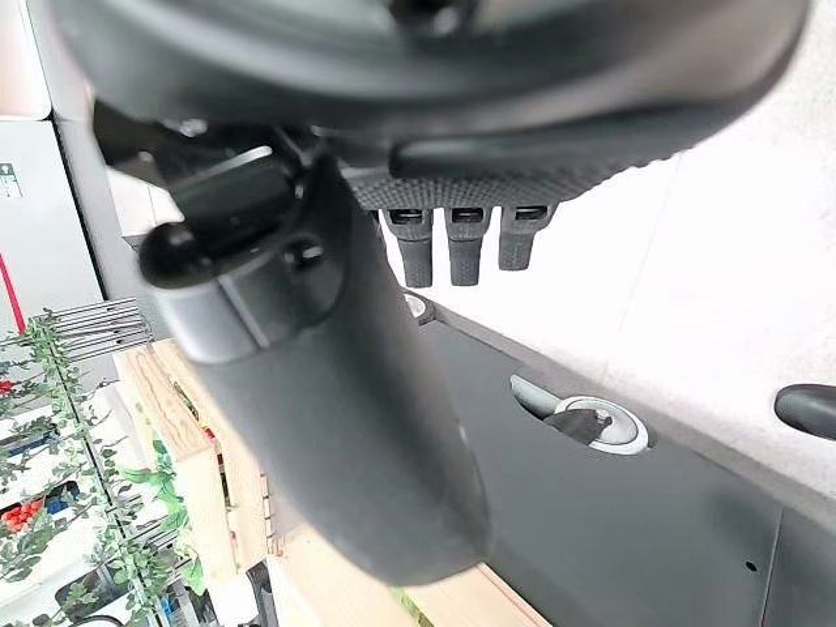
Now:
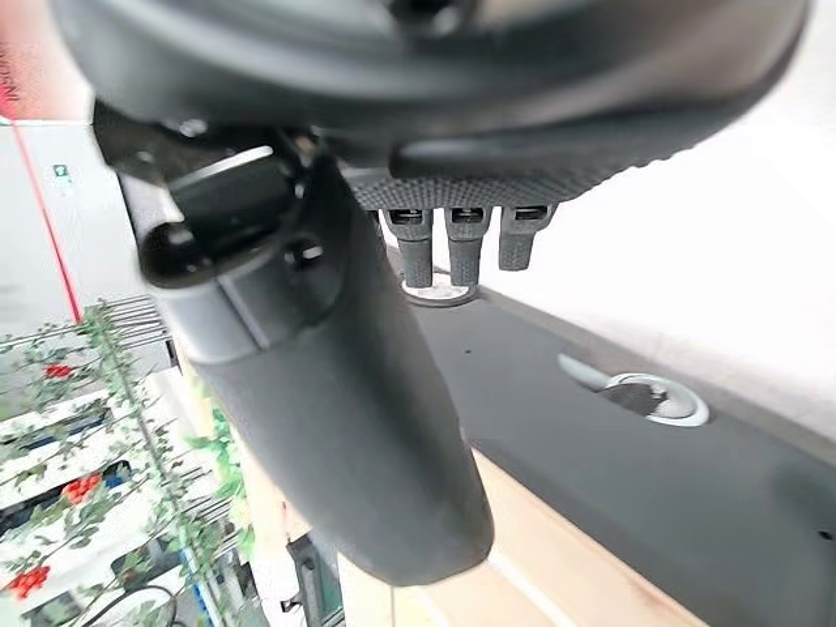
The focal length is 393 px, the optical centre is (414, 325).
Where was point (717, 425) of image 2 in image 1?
[658, 449]
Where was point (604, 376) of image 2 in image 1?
[554, 399]
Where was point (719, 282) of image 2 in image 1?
[658, 312]
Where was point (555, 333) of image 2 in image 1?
[510, 355]
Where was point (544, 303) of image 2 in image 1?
[498, 326]
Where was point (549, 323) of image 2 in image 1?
[503, 345]
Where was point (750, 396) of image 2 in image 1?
[689, 421]
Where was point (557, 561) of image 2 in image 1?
[496, 604]
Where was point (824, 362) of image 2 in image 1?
[756, 391]
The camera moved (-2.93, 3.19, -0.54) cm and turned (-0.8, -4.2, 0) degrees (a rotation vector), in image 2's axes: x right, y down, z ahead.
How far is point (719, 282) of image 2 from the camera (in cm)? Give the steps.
Match in image 1: (658, 312)
Lens distortion: small
Without the rotation = (658, 312) rotated by (0.8, 4.2, 0) degrees = (700, 306)
Parallax in y = 306 − 282 = 24 px
Pixels from centre = 306 − 325 = -19 px
Depth = (focal length × move down − pixels from centre × move ahead) ÷ parallax = (393 × 3.19 − (-19) × (-0.54)) ÷ 24 = (1253.67 − 10.26) ÷ 24 = 1243.41 ÷ 24 = 51.8 cm
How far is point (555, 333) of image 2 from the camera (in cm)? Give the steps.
Match in image 1: (510, 355)
Lens distortion: small
Without the rotation = (510, 355) rotated by (0.8, 4.2, 0) degrees = (541, 350)
Parallax in y = 350 − 333 = 17 px
Pixels from centre = 350 − 325 = 25 px
Depth = (focal length × move down − pixels from centre × move ahead) ÷ parallax = (393 × 3.19 − 25 × (-0.54)) ÷ 17 = (1253.67 − (-13.5)) ÷ 17 = 1267.17 ÷ 17 = 74.5 cm
